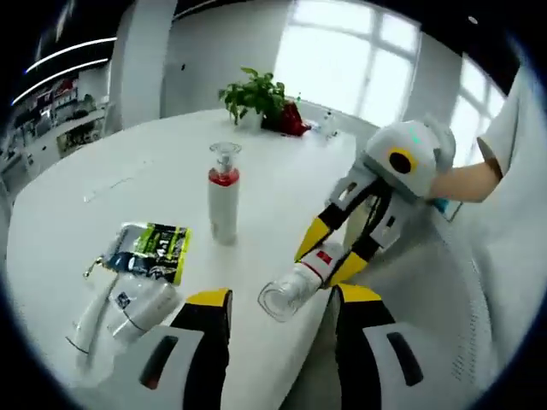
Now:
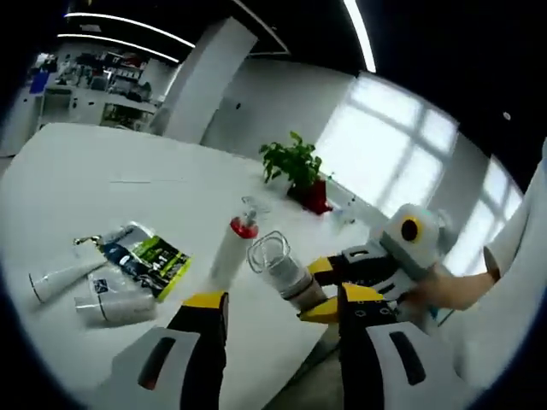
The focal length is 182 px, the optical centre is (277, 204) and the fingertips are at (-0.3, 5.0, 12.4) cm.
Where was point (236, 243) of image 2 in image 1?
[223, 193]
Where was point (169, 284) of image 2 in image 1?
[179, 264]
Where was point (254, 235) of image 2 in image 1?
[236, 178]
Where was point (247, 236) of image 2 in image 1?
[230, 182]
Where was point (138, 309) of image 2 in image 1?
[160, 305]
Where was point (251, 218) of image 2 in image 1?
[226, 163]
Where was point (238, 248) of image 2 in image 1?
[225, 198]
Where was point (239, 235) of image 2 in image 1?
[222, 185]
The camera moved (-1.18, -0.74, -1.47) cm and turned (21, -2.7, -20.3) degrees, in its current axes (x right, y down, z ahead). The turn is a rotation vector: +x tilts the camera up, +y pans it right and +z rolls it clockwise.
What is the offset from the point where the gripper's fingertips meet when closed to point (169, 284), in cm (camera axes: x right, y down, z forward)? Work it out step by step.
Same point in image 1: (179, 264)
Lens distortion: too large to triangulate
Depth by eye ≈ 23.2 cm
Right of the camera ≈ -17.2 cm
Down from the camera ≈ 12.8 cm
From the fingertips = (right, down, depth) − fingertips = (-17.2, 12.8, 23.2) − (-0.3, 5.0, 12.4) = (-16.9, 7.8, 10.8) cm
Would the fingertips close on that exact spot? no
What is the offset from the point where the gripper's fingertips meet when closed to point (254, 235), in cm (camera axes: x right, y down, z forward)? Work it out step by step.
Same point in image 1: (236, 178)
Lens distortion: small
Corrected for the turn = (236, 178) rotated by (-21, 2.7, 20.3) degrees = (244, 233)
Parallax in x = 244 − 254 = -10 px
Pixels from centre = 244 − 277 = -33 px
Depth = (focal length × move right − pixels from centre × move ahead) ÷ parallax = (182 × (-1.18) − (-33) × (-1.47)) ÷ (-10) = (-214.76 − 48.51) ÷ (-10) = -263.27 ÷ (-10) = 26.3 cm
Right of the camera = (x − centre x) × depth ÷ focal length = (254 − 277) × 26.3 ÷ 182 = -3.3 cm
Down from the camera = (y − centre y) × depth ÷ focal length = (235 − 204) × 26.3 ÷ 182 = 4.5 cm
From the fingertips = (right, down, depth) − fingertips = (-3.3, 4.5, 26.3) − (-0.3, 5.0, 12.4) = (-3.0, -0.5, 13.9) cm
Would the fingertips close on that exact spot? no
